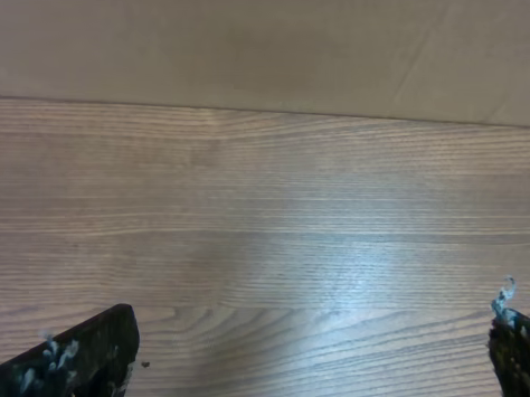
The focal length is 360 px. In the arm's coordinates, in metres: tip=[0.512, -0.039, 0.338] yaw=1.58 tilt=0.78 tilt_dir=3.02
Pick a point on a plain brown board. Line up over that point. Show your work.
Plain brown board: pixel (508, 59)
Going straight down, the gripper lands at: (275, 318)
Gap right in the image ~ 0.233 m
Gap up in the image ~ 0.268 m
Image right, in the arm's axes = (cos(yaw), sin(yaw)) = (cos(1.58), sin(1.58)) = (-0.009, 1.000)
Image up, in the arm's axes = (-sin(yaw), cos(yaw)) = (-1.000, -0.009)
Move = gap right * image right + gap up * image up = 0.233 * (-0.009, 1.000) + 0.268 * (-1.000, -0.009) = (-0.270, 0.231) m
New position = tip + move = (0.512, -0.039) + (-0.270, 0.231) = (0.242, 0.192) m
Length of the move = sqrt((-0.270)**2 + 0.231**2) = 0.355 m
Lined up to begin with (within 0.02 m)? 0.355 >= 0.02, so no
